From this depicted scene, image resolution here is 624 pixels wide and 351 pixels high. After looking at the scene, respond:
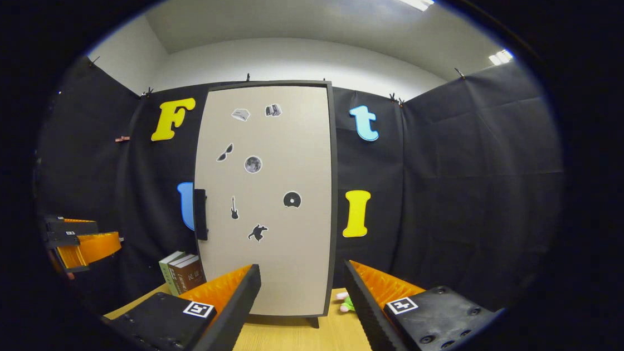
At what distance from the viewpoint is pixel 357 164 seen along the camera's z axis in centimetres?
98.2

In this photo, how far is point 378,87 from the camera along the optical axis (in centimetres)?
126.2

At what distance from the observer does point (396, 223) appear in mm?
947

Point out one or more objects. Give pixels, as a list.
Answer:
- shut beige sticker-dotted cabinet door [268, 201]
- wooden bench [302, 340]

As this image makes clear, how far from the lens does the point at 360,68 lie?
1245mm

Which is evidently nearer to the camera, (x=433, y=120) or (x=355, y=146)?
(x=433, y=120)

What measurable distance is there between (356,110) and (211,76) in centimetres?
99.8

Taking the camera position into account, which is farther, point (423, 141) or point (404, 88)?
point (404, 88)

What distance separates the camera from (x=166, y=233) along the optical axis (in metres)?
0.666

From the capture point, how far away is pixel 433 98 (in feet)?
2.270

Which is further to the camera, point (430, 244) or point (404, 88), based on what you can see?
point (404, 88)

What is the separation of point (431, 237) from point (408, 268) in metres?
0.264

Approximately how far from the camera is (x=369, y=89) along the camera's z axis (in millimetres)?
1242

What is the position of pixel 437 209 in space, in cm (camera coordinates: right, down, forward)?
(60.0, 16.9, 68.0)

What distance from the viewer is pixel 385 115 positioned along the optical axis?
101.1 centimetres

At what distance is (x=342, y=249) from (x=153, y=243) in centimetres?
110.7

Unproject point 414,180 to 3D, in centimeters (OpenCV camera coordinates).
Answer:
(56.1, 2.6, 86.3)

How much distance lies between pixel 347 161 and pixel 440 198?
547mm
